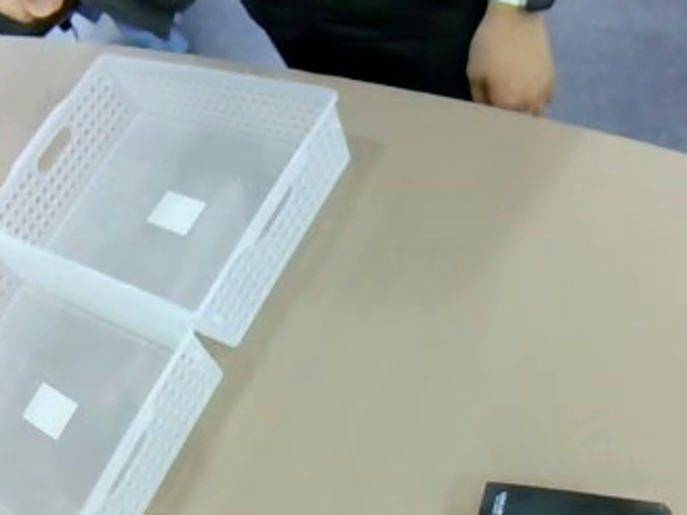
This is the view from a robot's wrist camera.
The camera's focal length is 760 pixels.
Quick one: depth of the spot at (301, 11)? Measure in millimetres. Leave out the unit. 761
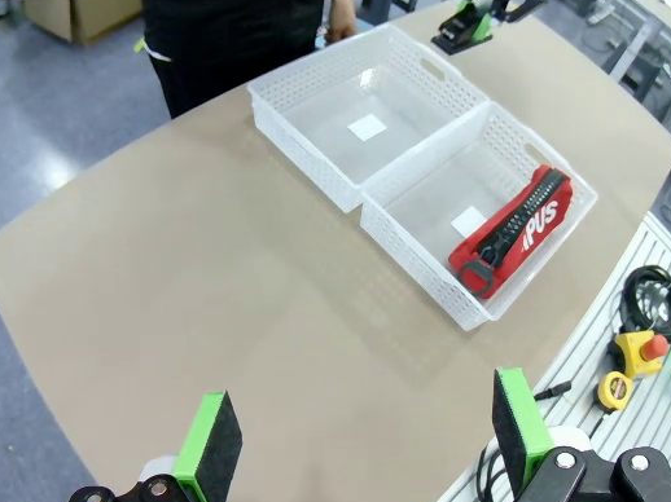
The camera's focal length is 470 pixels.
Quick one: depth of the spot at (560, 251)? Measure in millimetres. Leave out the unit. 639
